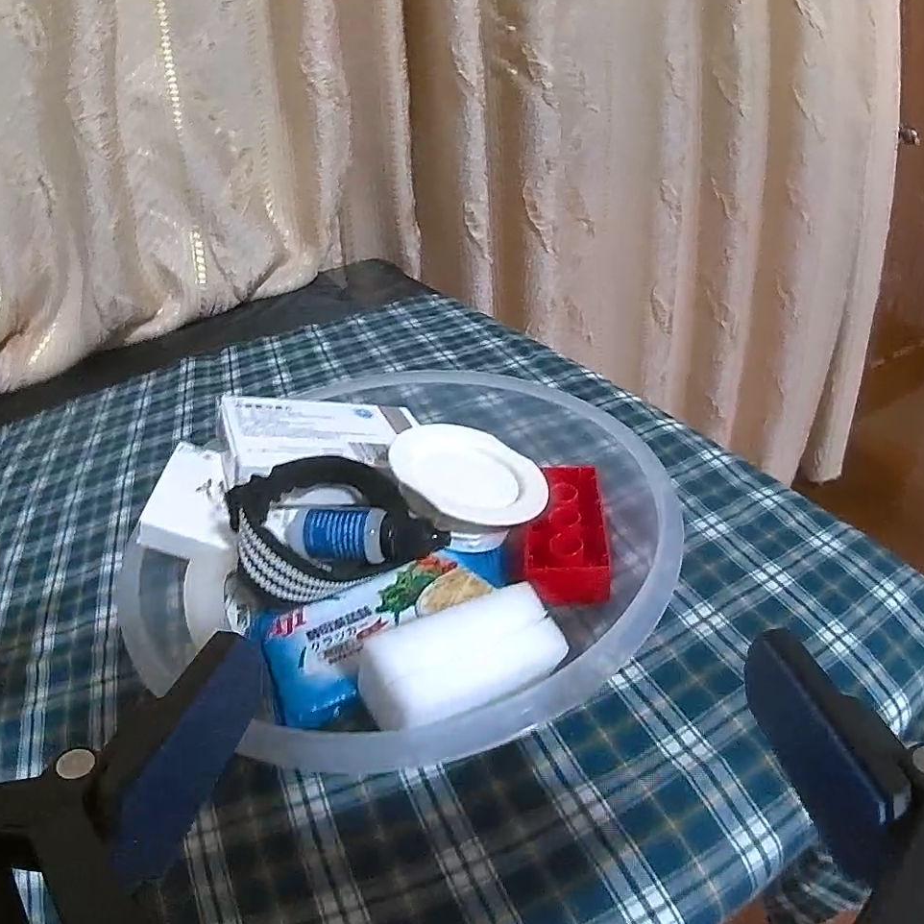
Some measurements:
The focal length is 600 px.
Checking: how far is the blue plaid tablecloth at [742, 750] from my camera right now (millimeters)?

160 mm

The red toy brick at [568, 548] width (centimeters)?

3.4 cm

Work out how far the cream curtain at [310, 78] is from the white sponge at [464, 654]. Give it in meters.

0.560 m

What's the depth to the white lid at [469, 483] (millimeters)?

231 mm

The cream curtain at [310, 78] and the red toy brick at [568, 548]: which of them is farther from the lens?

the cream curtain

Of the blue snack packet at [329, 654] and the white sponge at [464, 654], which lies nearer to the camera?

the white sponge

